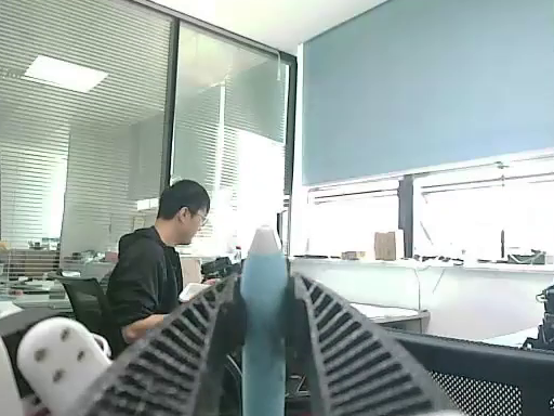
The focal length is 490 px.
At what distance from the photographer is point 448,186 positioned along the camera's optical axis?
2.434 m

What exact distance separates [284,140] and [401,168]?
1.056m

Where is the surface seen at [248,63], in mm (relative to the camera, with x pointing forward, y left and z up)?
(3326, 194, 980)

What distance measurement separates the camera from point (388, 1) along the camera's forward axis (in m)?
2.737

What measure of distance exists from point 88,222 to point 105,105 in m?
0.679

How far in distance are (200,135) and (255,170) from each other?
436 mm

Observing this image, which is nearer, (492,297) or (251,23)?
(492,297)

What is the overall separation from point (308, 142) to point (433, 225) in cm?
101.9

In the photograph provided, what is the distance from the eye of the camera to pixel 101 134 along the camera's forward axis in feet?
9.383

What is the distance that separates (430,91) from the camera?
97.38 inches

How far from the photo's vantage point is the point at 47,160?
2.710 m

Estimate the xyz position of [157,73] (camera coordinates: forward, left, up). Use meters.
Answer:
(3.017, 0.728, 0.822)

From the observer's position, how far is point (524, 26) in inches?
83.86

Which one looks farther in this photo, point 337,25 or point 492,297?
point 337,25

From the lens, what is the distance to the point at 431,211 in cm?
250.7

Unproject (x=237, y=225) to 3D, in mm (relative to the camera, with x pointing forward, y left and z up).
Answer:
(3180, 255, -116)

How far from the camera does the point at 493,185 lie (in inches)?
88.61

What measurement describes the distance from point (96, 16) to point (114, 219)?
1.164m

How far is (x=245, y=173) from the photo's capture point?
3.263 metres

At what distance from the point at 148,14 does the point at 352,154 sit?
4.925 ft
